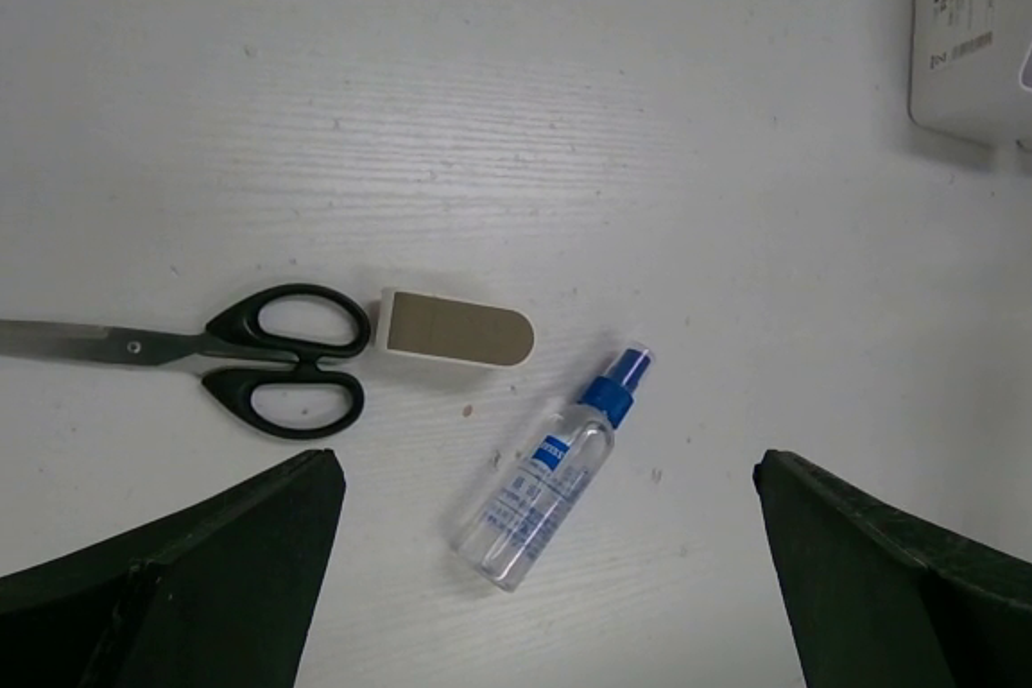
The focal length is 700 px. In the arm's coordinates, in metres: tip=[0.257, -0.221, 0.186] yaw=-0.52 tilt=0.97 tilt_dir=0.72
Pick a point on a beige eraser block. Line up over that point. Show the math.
Beige eraser block: pixel (421, 325)
Spot straight below the gripper: (391, 429)
Error right in the image ≈ 0.006 m
Error up in the image ≈ 0.042 m
Image right, in the arm's axes = (cos(yaw), sin(yaw)) = (cos(-0.52), sin(-0.52)) = (0.868, -0.497)
Image up, in the arm's axes = (-sin(yaw), cos(yaw)) = (0.497, 0.868)
Move = error right × image right + error up × image up = 0.006 × (0.868, -0.497) + 0.042 × (0.497, 0.868) = (0.026, 0.033) m
New position = tip + move = (0.257, -0.221) + (0.026, 0.033) = (0.283, -0.188) m
Distance to move = √(0.026² + 0.033²) = 0.042 m
Lined up before moving (within 0.02 m)? 0.042 ≥ 0.02, so no
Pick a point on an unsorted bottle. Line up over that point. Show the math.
Unsorted bottle: pixel (522, 516)
Spot straight below the gripper: (391, 429)
Error right in the image ≈ 0.052 m
Error up in the image ≈ -0.039 m
Image right, in the arm's axes = (cos(yaw), sin(yaw)) = (cos(-0.52), sin(-0.52)) = (0.868, -0.497)
Image up, in the arm's axes = (-sin(yaw), cos(yaw)) = (0.497, 0.868)
Move = error right × image right + error up × image up = 0.052 × (0.868, -0.497) + (-0.039) × (0.497, 0.868) = (0.026, -0.060) m
New position = tip + move = (0.257, -0.221) + (0.026, -0.060) = (0.283, -0.281) m
Distance to move = √(0.026² + (-0.060)²) = 0.065 m
Lined up before moving (within 0.02 m)? 0.065 ≥ 0.02, so no
